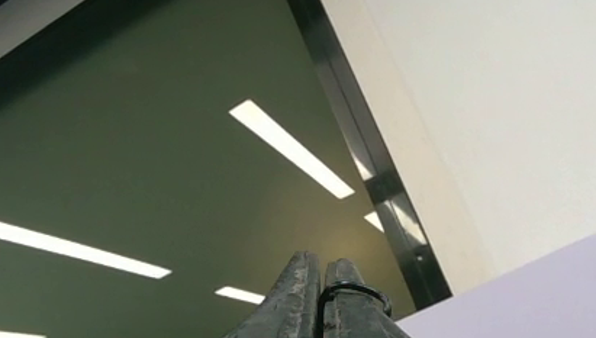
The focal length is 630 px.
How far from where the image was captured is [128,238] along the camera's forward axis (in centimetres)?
119.8

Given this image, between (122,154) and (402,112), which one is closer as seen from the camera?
(402,112)

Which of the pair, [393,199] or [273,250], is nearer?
[393,199]

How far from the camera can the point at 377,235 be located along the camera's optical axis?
0.970 meters

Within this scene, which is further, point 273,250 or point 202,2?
point 202,2

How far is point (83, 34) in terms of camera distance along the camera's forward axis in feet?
4.542

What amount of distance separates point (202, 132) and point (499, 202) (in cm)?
57.0

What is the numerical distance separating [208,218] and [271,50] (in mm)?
330

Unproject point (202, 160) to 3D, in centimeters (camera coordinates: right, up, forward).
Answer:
(-17.5, 1.5, 116.9)

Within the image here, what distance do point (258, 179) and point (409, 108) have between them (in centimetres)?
29.8

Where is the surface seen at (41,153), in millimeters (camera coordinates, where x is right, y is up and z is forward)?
(-538, 33, 1343)

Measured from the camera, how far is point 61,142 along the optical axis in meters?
1.329

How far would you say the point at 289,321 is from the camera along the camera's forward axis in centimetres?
10.0

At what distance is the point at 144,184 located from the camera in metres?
1.214

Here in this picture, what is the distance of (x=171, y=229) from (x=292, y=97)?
1.073 feet

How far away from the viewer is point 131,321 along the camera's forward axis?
1148mm

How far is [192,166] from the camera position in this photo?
117.6 centimetres

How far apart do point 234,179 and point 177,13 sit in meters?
0.393

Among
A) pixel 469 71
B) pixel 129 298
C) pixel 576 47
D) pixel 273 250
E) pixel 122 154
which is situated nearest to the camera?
pixel 576 47

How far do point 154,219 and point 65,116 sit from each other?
1.113 ft

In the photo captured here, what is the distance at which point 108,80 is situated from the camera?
1.321 metres

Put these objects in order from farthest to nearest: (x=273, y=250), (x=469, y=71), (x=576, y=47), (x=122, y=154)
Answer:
(x=122, y=154) > (x=273, y=250) > (x=469, y=71) > (x=576, y=47)

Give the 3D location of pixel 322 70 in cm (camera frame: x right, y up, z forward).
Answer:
(4.3, 16.6, 107.0)
